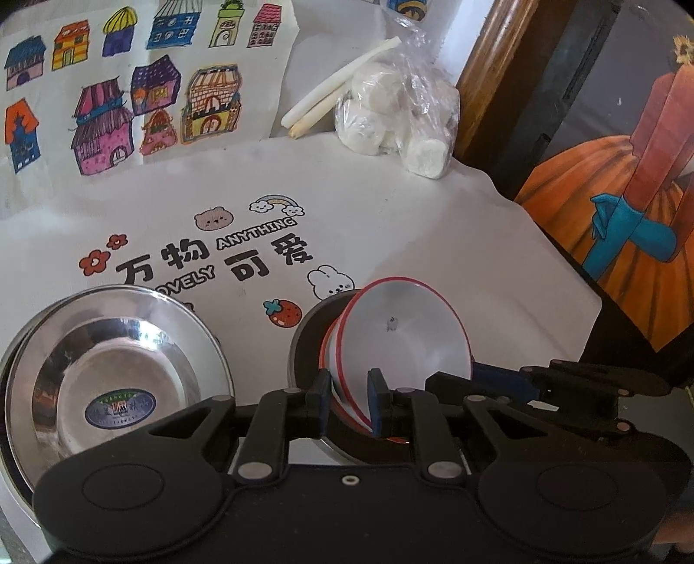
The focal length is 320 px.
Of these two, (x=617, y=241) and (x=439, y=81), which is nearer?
(x=439, y=81)

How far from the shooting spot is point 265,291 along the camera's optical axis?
10.13 inches

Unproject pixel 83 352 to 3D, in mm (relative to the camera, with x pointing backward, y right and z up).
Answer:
(-158, -176, -35)

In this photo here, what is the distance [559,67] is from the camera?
0.48 meters

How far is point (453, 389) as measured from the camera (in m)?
0.15

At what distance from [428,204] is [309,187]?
0.17m

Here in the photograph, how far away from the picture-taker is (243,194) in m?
0.33

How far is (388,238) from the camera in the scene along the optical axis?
0.35 m

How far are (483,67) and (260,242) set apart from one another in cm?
51.8

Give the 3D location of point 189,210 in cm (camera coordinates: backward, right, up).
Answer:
(-28.8, -16.0, 8.8)

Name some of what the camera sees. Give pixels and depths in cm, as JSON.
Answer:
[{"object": "painted panel", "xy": [607, 208], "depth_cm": 56.1}, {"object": "white printed cloth", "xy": [391, 226], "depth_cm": 36.4}, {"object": "steel plate", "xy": [304, 347], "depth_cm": 17.6}]

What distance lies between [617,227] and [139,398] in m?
0.89

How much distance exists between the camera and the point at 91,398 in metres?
0.15

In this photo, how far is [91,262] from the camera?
216mm

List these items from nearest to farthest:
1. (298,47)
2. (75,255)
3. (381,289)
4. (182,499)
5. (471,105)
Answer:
(182,499) < (381,289) < (75,255) < (298,47) < (471,105)

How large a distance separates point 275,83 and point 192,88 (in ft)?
0.38

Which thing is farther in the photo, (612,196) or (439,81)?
(612,196)

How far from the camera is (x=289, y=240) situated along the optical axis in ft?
0.99
